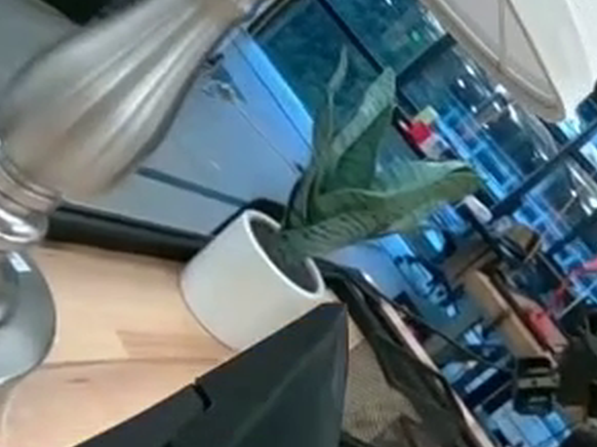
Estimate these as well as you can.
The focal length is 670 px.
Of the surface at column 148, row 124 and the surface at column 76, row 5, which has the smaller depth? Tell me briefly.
The surface at column 148, row 124, by the look of it.
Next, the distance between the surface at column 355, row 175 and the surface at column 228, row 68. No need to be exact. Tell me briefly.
Just about 4.9m.
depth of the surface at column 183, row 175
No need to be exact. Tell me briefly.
I'd say 3.4m.
